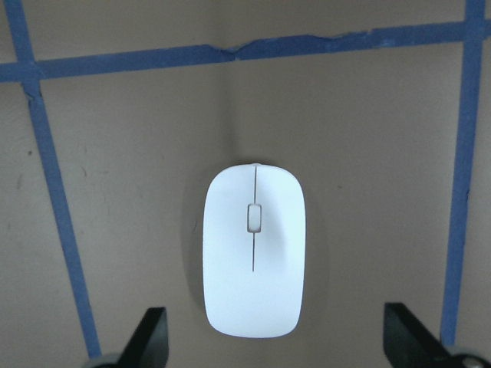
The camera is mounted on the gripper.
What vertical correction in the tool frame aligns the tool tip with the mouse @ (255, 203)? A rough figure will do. 4 centimeters up
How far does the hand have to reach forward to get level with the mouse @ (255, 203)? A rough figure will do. 5 centimeters
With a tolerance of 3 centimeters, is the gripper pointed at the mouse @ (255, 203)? No
